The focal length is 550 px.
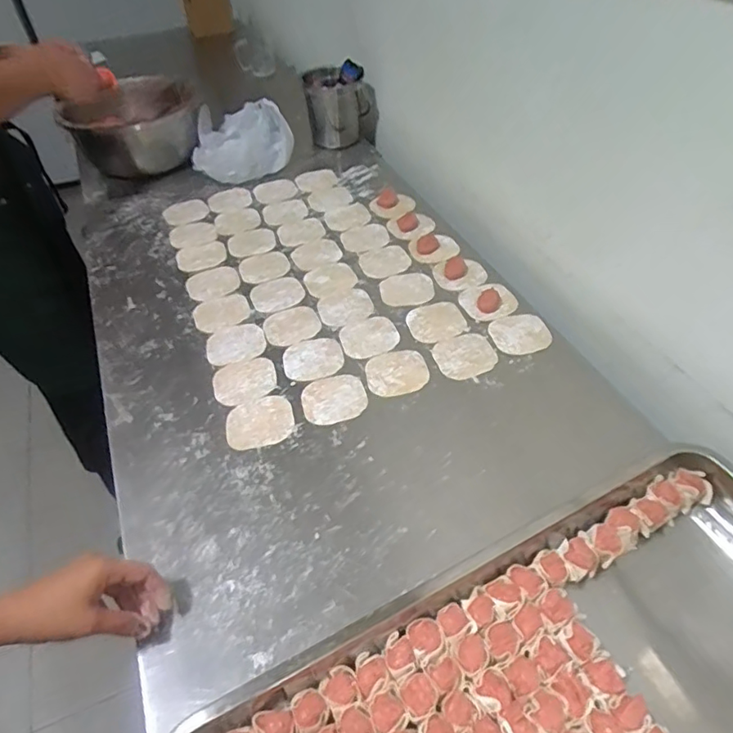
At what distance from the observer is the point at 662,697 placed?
1.565 feet

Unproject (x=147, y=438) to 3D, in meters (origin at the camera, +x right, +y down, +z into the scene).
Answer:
(-0.273, 0.089, 0.679)

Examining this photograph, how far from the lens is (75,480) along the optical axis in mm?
2016

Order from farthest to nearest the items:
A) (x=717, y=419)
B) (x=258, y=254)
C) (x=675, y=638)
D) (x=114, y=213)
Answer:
(x=114, y=213) > (x=258, y=254) > (x=717, y=419) > (x=675, y=638)

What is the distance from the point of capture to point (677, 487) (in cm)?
55.2

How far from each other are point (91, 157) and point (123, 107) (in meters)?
0.398

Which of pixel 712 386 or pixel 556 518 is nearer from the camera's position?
pixel 556 518

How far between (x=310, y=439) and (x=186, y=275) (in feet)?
1.304

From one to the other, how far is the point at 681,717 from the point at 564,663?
0.117 meters

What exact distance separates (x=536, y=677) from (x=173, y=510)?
0.398 meters

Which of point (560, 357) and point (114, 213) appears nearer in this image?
point (560, 357)

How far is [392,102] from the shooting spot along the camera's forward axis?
3.819ft

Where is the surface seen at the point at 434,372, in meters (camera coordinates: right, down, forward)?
(0.090, 0.008, 0.721)

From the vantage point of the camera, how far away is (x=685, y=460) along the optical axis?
0.567m

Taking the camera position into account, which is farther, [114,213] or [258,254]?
[114,213]

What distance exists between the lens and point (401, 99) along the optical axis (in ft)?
3.857

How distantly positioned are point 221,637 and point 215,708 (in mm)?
84

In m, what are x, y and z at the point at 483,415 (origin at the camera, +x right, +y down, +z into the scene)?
(0.145, 0.061, 0.676)

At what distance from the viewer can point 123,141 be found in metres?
1.145

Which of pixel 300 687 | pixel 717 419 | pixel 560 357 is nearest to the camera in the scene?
pixel 300 687

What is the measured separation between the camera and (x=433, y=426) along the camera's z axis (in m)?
0.662

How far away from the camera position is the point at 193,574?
55.1 centimetres

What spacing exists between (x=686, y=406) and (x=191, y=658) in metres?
0.587
